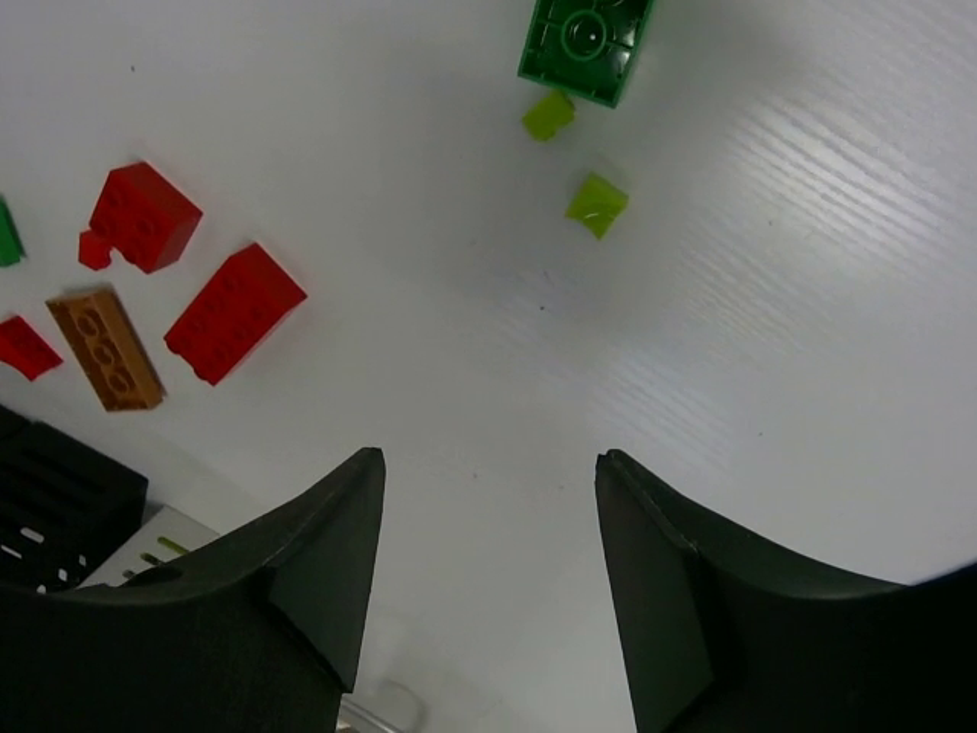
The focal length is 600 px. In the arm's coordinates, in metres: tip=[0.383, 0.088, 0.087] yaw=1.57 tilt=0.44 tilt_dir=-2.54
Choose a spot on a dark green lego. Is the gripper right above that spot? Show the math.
Dark green lego: at (585, 46)
Going straight down, the gripper lands at: (557, 308)
Error right in the image ≈ 0.007 m
Error up in the image ≈ 0.092 m
Image right, in the arm's axes = (cos(yaw), sin(yaw)) = (cos(1.57), sin(1.57)) = (0.001, 1.000)
Image up, in the arm's axes = (-sin(yaw), cos(yaw)) = (-1.000, 0.001)
Move = error right × image right + error up × image up = 0.007 × (0.001, 1.000) + 0.092 × (-1.000, 0.001) = (-0.092, 0.007) m
Goal = tip + move = (0.383, 0.088) + (-0.092, 0.007) = (0.291, 0.095) m
Length of the move = √((-0.092)² + 0.007²) = 0.092 m
Lined up (within 0.02 m)? 0.092 ≥ 0.02, so no
